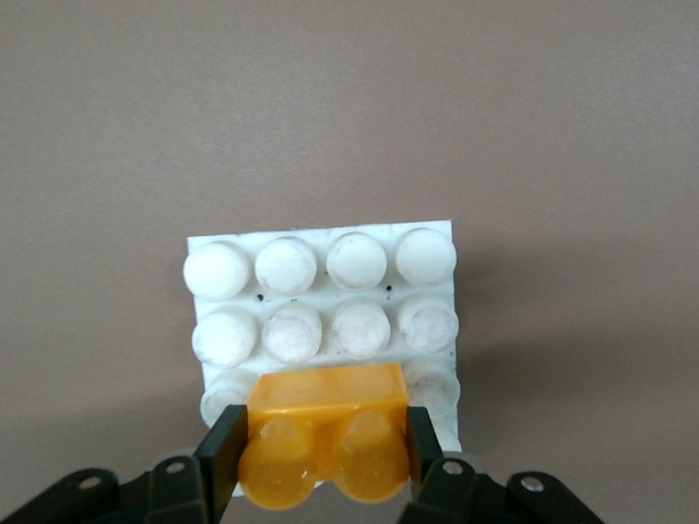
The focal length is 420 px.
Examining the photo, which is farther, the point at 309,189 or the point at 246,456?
the point at 309,189

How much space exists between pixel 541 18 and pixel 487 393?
189mm

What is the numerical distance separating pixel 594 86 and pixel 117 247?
0.25 m

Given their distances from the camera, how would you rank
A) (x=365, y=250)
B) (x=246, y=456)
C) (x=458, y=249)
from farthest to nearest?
(x=458, y=249)
(x=365, y=250)
(x=246, y=456)

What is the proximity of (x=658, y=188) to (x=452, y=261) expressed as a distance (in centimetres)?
11.7

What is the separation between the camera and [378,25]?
19.8cm

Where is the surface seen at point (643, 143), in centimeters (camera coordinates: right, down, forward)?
(14.6, -6.2, 21.0)

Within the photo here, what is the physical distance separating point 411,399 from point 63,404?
17.7 centimetres

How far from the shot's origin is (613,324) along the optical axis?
0.730ft

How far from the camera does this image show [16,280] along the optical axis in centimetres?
20.6

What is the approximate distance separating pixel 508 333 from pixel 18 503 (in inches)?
10.73

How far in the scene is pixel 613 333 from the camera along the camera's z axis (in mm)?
223

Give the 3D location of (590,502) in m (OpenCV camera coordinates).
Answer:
(0.134, 0.133, 0.236)

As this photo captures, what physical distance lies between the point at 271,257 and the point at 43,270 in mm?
117

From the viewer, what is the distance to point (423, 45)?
0.656 feet

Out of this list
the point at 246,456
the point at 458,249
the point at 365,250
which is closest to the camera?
the point at 246,456

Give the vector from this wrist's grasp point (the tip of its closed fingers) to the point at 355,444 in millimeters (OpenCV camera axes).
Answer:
(11, -4, -25)

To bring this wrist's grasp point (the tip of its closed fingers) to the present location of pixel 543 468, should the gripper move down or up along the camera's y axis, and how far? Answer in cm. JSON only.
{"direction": "down", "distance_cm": 5.0}

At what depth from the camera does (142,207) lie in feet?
0.67

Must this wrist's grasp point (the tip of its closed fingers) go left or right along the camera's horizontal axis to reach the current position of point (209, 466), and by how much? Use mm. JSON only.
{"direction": "left", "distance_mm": 31}

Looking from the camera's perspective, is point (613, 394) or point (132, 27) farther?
point (613, 394)

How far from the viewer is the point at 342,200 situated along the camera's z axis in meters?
0.21

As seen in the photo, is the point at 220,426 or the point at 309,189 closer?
the point at 220,426

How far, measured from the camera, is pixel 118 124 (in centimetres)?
19.9

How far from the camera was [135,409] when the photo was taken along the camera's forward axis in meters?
0.22

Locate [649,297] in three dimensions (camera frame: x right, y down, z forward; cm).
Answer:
(15.6, 1.6, 22.1)

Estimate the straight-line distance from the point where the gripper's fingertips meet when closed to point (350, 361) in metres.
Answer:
0.05
